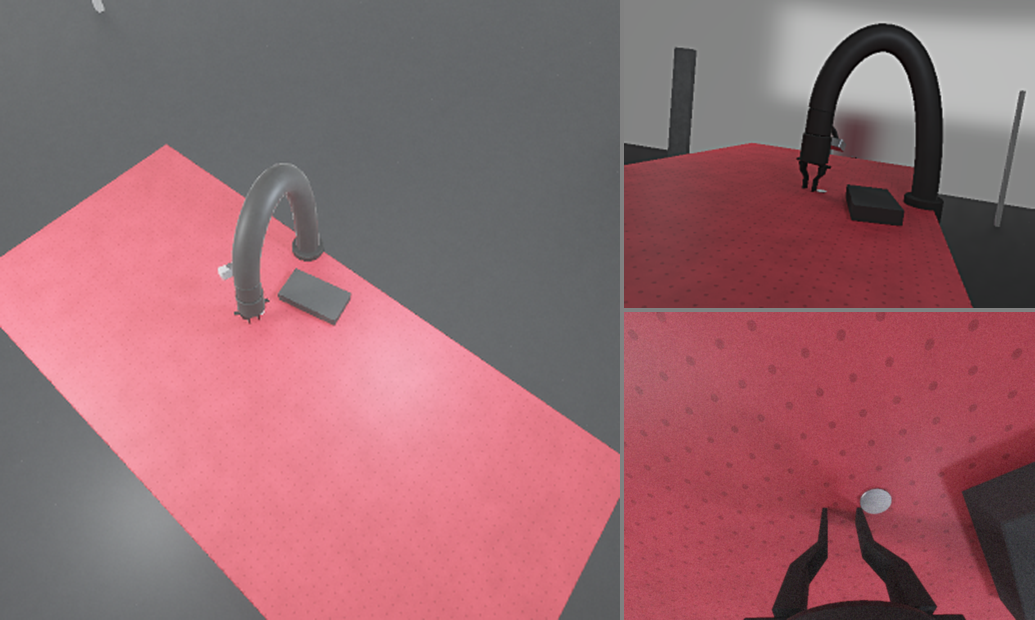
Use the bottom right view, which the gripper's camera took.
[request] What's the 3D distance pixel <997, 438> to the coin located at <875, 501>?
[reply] roughly 3.2 inches
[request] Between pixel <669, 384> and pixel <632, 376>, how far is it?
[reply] roughly 0.8 inches
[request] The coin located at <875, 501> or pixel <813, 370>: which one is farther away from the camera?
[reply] the coin located at <875, 501>
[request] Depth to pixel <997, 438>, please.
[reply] roughly 3.7 inches
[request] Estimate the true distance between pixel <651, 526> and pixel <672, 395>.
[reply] roughly 4.9 inches
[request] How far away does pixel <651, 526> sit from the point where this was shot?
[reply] roughly 5.4 inches
